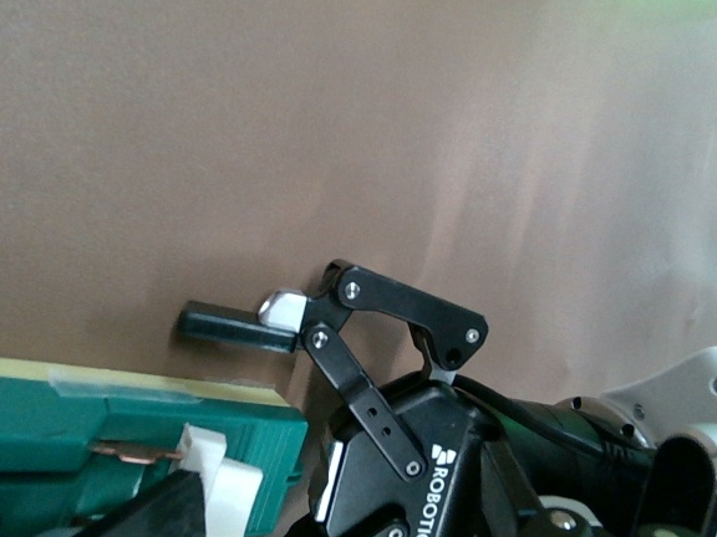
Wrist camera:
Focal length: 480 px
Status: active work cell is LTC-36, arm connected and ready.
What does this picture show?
A black robotic gripper is positioned above a plain brownish surface, next to a green object with white and copper-coloured parts.
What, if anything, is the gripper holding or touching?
The gripper doesn't appear to be holding anything, though its lower finger reaches over the green object and may be touching the white part.
Need to know the nearer one: the point at column 228, row 480 or the spot at pixel column 671, row 162.
The point at column 228, row 480.
In this picture, how far from the camera is the spot at pixel column 204, row 308 (cm)? Round it.
16 cm.
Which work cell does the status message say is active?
The active work cell is LTC-36.
Quick sanity check: the point at column 138, row 453 more than 30 cm out from the camera?
nope
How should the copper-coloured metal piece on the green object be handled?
Gently, without bending it.
